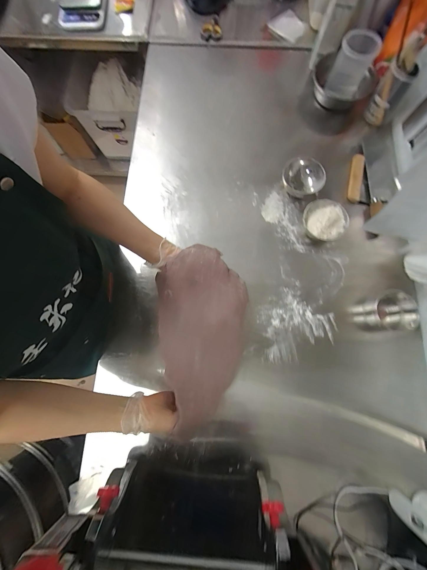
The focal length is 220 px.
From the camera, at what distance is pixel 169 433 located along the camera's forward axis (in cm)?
42.2

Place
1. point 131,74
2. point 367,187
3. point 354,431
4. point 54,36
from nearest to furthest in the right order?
point 367,187 < point 354,431 < point 54,36 < point 131,74

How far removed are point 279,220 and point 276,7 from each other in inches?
34.37

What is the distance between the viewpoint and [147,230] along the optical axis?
0.43m

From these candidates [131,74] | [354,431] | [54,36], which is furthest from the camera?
[131,74]

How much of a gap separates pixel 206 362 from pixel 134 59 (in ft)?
5.29

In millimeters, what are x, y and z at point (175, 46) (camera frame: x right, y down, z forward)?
(-134, -842, 787)

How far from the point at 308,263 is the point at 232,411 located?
0.58 metres

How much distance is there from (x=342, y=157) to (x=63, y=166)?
0.85 meters

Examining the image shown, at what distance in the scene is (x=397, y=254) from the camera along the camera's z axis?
1.841 feet

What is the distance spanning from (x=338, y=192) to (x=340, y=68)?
1.152 feet

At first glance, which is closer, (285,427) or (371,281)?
(371,281)

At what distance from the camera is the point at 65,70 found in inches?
43.91

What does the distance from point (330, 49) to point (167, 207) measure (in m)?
0.71

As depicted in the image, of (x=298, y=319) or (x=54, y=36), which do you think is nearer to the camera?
(x=298, y=319)

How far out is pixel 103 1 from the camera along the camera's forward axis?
0.79 m

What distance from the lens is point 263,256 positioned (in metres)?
0.61

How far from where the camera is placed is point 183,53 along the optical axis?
0.79 metres

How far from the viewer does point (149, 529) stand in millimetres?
464

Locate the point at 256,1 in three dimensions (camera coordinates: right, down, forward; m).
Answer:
(0.165, -1.082, 0.849)

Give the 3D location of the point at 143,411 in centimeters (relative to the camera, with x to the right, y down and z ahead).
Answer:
(-13.1, 23.5, 41.3)

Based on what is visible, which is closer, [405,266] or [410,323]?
[410,323]

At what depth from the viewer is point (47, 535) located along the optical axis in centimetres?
29.7
